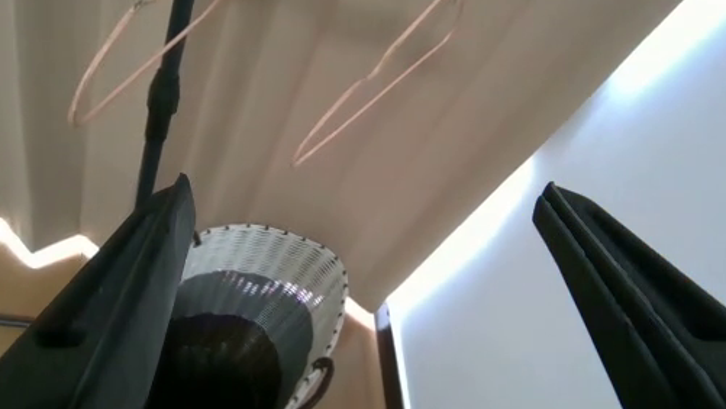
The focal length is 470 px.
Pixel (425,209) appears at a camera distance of 124.9 cm.
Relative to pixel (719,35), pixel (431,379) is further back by 40.3 cm.
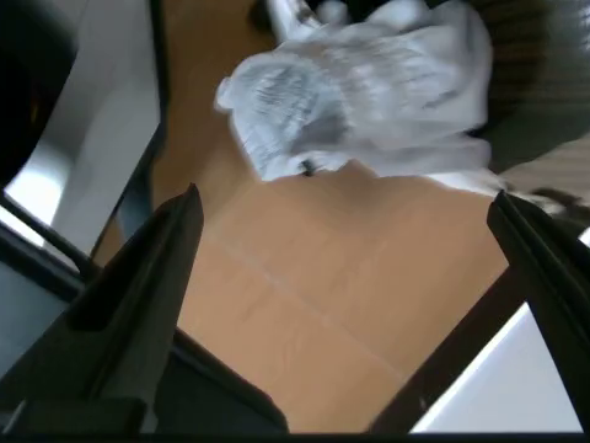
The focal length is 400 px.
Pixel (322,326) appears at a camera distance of 78.7 cm.
